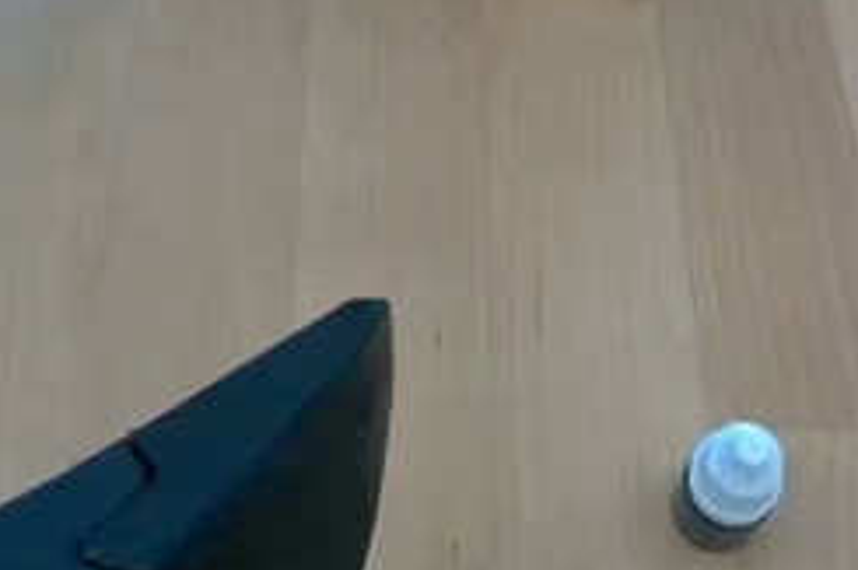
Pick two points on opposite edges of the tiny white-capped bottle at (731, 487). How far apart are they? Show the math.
Actual span: about 1.8 cm
Edge pixels: (687, 465), (774, 509)
Span in pixels = sqrt((774 - 687)^2 + (509 - 465)^2) = 97 px
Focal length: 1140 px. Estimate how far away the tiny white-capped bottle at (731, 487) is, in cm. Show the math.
Depth = focal length * actual span / span in pixels = 1140 * 1.8 / 97 = 21.2 cm
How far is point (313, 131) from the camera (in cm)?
29.3
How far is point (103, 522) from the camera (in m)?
0.063
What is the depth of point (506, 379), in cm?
25.9
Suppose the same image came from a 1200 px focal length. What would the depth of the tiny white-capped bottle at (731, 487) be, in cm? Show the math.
Depth = focal length * actual span / span in pixels = 1200 * 1.8 / 97 = 22.3 cm
